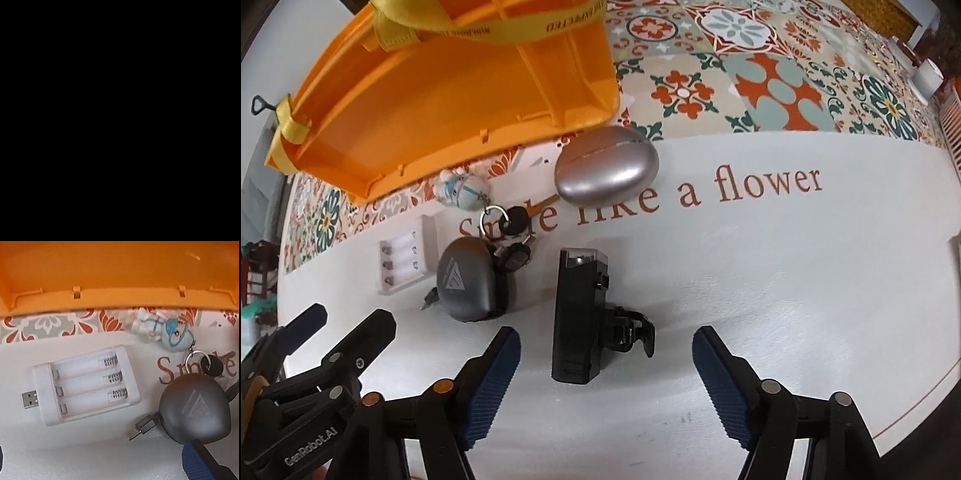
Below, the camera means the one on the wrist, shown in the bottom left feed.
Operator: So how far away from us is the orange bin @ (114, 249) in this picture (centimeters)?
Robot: Roughly 14.2 cm
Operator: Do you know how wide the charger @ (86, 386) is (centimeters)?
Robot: Roughly 4.8 cm
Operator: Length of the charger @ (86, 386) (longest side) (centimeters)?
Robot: Roughly 9.0 cm
